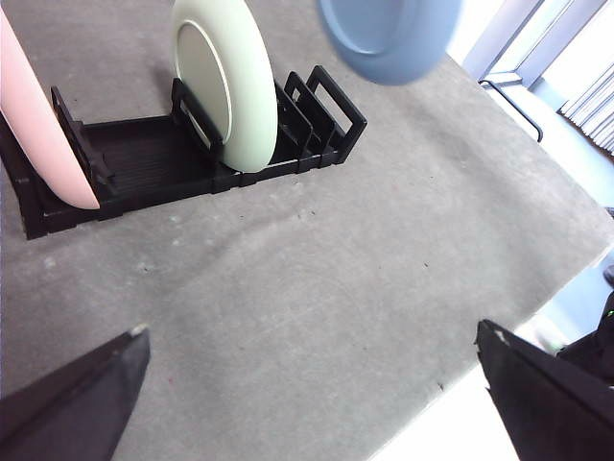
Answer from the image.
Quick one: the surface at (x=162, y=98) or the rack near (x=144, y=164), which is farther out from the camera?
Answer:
The surface at (x=162, y=98).
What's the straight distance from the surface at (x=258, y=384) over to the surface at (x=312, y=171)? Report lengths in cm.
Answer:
About 30.7 cm.
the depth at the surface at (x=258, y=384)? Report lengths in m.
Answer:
About 0.397 m.
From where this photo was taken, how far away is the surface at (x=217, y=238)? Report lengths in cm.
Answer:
About 47.4 cm.
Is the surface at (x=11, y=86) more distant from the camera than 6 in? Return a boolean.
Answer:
True
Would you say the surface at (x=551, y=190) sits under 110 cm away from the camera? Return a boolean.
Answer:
True
